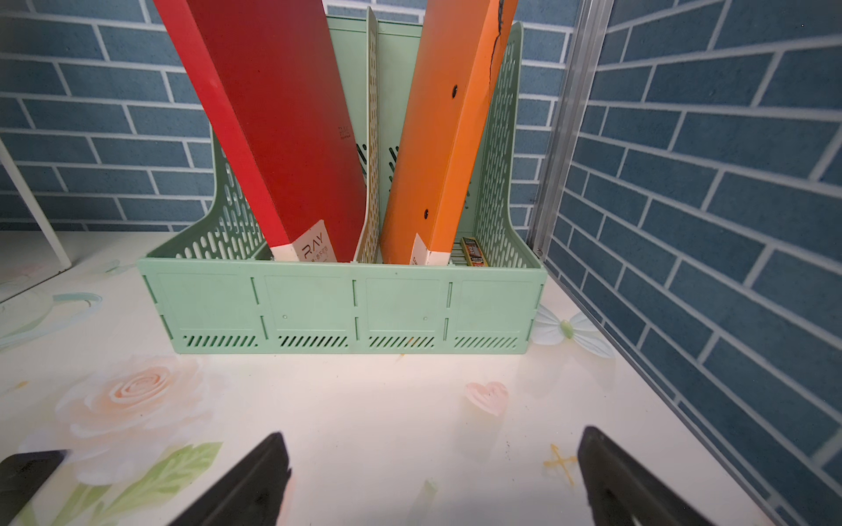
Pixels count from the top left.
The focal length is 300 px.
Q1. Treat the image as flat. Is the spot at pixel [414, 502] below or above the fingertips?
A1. Below

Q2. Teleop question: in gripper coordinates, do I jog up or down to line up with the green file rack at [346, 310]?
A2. Down

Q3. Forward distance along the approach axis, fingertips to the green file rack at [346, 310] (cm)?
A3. 15.3 centimetres

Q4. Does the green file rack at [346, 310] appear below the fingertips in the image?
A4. No

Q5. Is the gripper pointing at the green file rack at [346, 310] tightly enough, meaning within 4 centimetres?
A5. No

